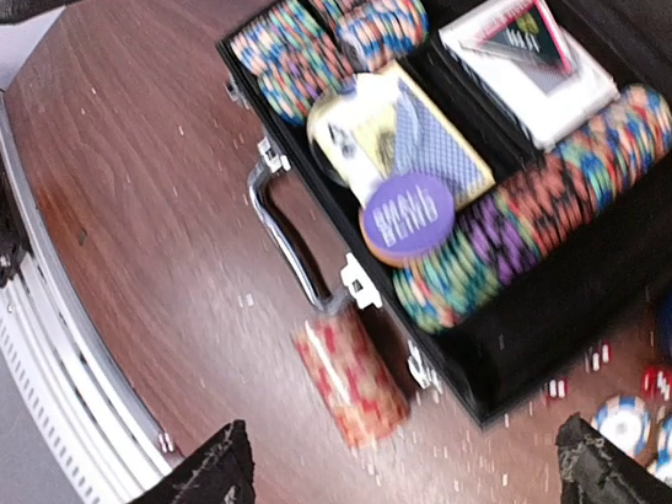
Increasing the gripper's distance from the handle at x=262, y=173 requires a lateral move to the right.
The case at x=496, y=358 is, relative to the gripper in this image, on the right.
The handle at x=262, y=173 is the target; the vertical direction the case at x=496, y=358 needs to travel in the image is up.
